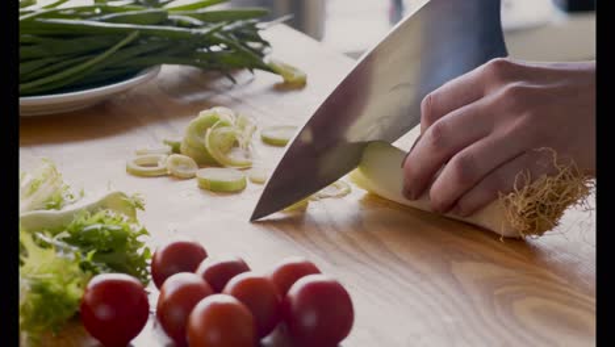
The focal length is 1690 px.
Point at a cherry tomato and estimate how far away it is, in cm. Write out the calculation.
Pixel: (258, 300)
Opposite edges: (239, 274), (275, 326)
Size in the image = √((275 − 239)² + (326 − 274)²) = 63 px
True size ≈ 2.9 cm
Distance from the camera = focal length × true size / size in the image = 1690 × 2.9 / 63 = 77.8 cm
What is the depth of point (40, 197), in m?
0.85
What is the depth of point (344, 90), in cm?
93.0
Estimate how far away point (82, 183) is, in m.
0.98
